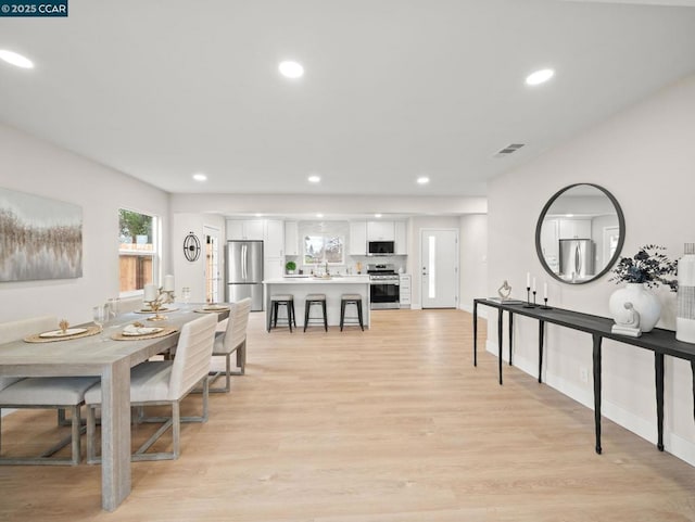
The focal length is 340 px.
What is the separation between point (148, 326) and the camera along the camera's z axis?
9.00 ft

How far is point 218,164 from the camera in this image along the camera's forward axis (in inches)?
160

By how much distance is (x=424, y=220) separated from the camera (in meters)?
8.27

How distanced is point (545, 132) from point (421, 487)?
296 centimetres

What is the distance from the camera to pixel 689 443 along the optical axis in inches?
82.8

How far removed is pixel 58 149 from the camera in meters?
3.42

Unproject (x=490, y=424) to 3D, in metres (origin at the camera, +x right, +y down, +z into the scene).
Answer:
(1.09, 1.25, 2.61)

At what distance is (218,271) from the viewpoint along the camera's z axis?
26.0ft

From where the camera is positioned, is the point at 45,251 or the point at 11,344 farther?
the point at 45,251

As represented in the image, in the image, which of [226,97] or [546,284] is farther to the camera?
[546,284]

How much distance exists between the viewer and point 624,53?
1871 mm

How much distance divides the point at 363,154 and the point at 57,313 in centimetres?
347

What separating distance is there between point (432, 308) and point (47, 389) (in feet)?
24.3

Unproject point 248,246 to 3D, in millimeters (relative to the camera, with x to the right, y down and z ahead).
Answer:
(-2325, -330, 8023)

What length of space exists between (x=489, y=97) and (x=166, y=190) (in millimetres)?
5051

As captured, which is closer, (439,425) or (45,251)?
(439,425)

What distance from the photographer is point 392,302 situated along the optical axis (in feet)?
27.8

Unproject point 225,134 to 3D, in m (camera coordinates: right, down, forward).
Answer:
(-1.10, -1.14, 3.08)

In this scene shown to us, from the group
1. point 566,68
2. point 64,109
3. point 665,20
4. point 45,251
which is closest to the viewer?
point 665,20

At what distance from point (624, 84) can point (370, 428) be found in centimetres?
290

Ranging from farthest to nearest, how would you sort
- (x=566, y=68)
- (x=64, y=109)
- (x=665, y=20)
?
1. (x=64, y=109)
2. (x=566, y=68)
3. (x=665, y=20)

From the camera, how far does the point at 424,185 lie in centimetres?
520

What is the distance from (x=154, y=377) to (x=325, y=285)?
163 inches
